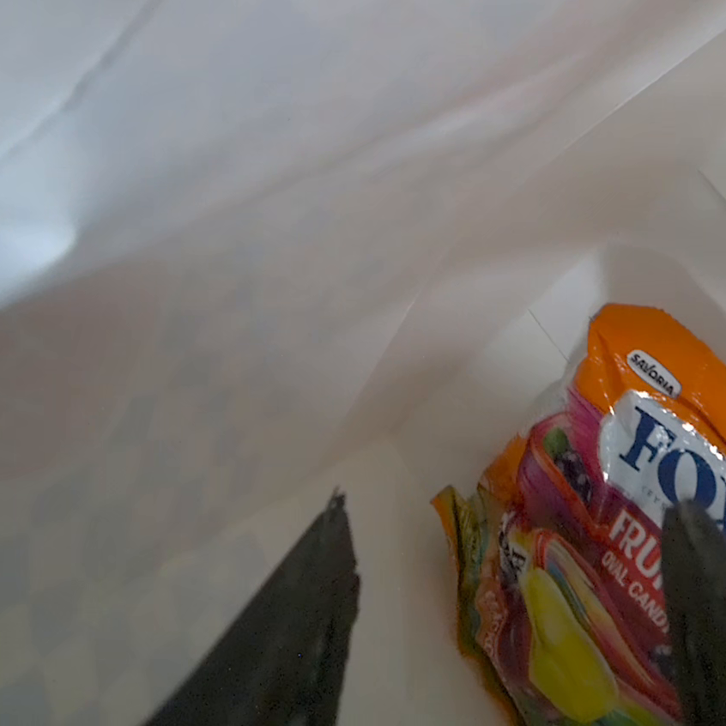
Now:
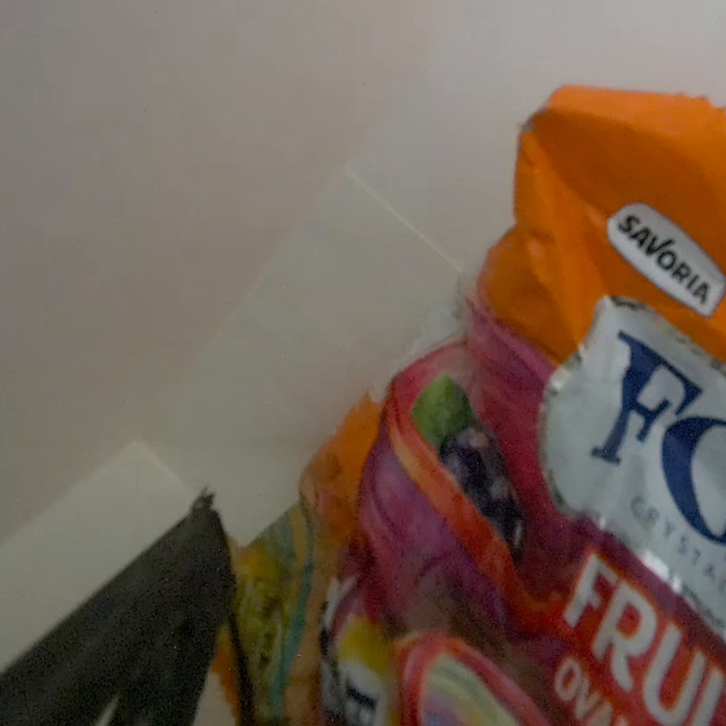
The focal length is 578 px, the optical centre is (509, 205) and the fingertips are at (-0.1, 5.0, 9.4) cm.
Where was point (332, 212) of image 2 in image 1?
[507, 327]
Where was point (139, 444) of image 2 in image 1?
[383, 439]
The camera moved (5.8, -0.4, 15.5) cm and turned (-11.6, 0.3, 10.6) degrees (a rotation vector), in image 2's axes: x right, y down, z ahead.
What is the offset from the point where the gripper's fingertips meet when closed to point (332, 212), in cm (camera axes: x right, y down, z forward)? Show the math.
Match in image 1: (507, 327)
Lens distortion: small
Corrected for the turn = (507, 327) rotated by (11.6, -0.3, -10.6) degrees = (515, 207)
Parallax in x = 515 - 332 = 183 px
Pixels from centre = 515 - 509 = 6 px
Depth = (focal length × move right - pixels from centre × move ahead) / parallax = (578 × 5.8 - 6 × 15.5) / 183 = (3352.4 - 93) / 183 = 3259.4 / 183 = 17.8 cm
Right of the camera = (x - centre x) × depth / focal length = (332 - 509) × 17.8 / 578 = -5.5 cm
Down from the camera = (y - centre y) × depth / focal length = (212 - 205) × 17.8 / 578 = 0.2 cm
Offset = (right, down, depth) - fingertips = (-5.5, 0.2, 17.8) - (-0.1, 5.0, 9.4) = (-5.4, -4.8, 8.4) cm
Is that point where the fingertips would close? no
